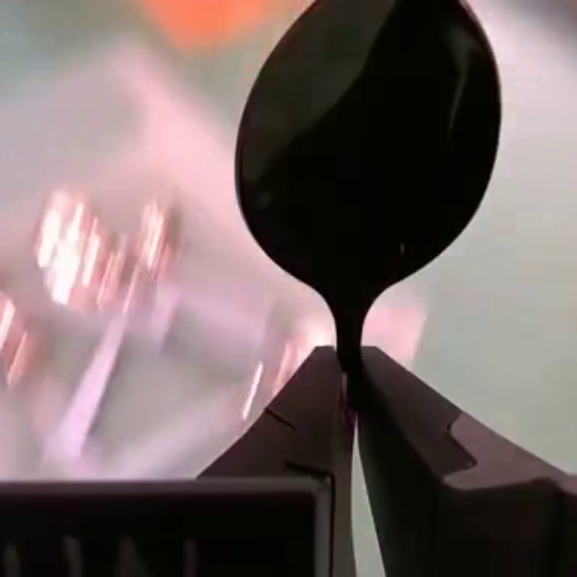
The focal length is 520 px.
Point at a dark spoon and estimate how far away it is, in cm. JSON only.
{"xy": [366, 145], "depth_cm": 8.3}
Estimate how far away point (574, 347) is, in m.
0.27
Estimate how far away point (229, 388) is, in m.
0.27
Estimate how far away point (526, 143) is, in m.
0.33
